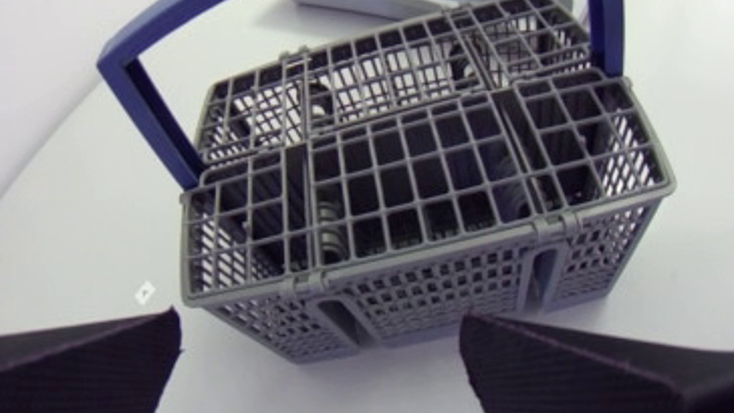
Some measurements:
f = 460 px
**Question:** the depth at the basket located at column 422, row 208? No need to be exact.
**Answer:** 0.18 m

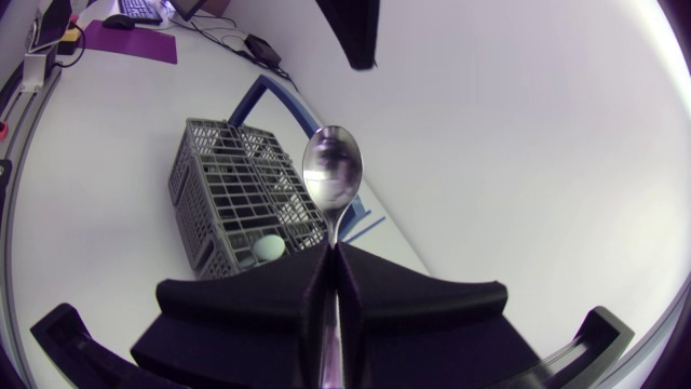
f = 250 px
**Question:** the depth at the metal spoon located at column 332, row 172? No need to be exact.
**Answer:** 0.12 m

